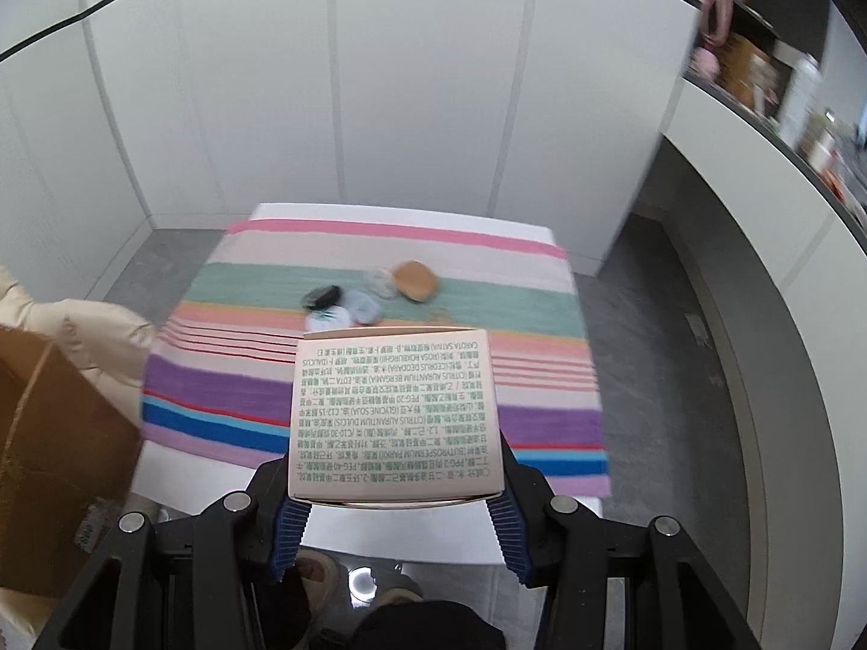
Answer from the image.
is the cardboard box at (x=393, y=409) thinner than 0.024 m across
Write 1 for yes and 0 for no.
0
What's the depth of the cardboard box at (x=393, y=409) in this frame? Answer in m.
0.090 m
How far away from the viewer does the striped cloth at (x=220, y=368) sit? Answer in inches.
17.3 in
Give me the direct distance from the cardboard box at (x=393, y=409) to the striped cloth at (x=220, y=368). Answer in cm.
41.7 cm
